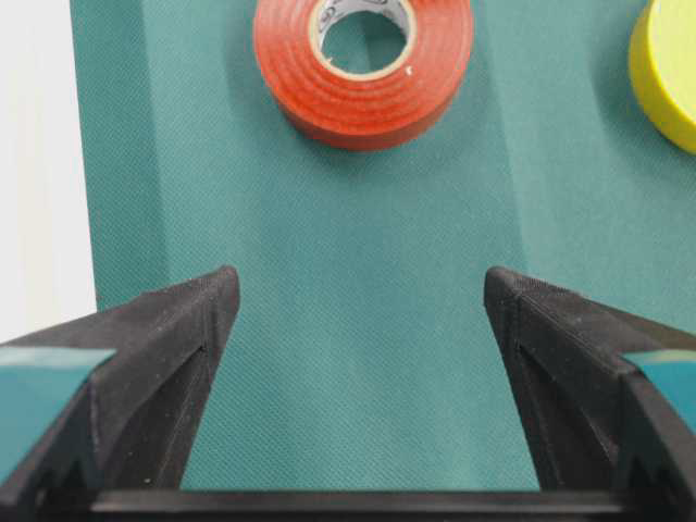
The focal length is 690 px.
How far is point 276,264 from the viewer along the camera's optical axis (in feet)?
0.791

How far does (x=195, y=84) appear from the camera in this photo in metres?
0.252

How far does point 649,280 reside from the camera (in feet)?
0.773

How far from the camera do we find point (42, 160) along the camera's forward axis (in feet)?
0.818

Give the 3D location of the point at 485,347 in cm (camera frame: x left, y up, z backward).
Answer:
(-5.0, -3.1, -23.4)

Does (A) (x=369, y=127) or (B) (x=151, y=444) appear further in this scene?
(A) (x=369, y=127)

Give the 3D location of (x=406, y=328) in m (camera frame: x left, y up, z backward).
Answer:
(-0.024, -0.025, -0.236)

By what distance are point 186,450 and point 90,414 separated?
4.4 cm

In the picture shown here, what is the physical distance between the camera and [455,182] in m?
0.243

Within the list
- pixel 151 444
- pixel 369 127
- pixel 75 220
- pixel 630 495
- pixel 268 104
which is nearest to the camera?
pixel 630 495

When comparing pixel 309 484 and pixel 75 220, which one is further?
pixel 309 484

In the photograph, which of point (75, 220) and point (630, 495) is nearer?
point (630, 495)

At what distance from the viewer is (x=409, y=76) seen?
0.230m

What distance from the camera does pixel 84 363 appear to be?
101 mm

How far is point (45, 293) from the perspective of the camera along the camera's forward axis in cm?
24.2

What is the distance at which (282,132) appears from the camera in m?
0.248

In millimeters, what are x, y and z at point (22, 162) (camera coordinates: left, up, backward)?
(114, 34, -250)

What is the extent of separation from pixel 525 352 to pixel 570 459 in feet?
0.075

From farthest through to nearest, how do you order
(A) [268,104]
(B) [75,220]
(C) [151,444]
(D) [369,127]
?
1. (A) [268,104]
2. (D) [369,127]
3. (B) [75,220]
4. (C) [151,444]

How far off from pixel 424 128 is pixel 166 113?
0.093 m

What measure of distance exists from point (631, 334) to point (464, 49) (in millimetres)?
145

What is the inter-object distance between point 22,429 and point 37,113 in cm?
19.1
